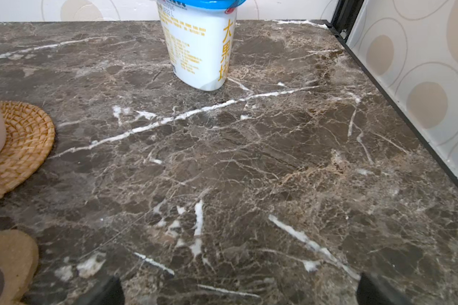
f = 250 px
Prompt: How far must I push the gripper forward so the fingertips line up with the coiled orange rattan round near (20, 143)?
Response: Around 118mm.

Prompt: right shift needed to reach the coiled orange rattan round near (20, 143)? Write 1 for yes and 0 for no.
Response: 0

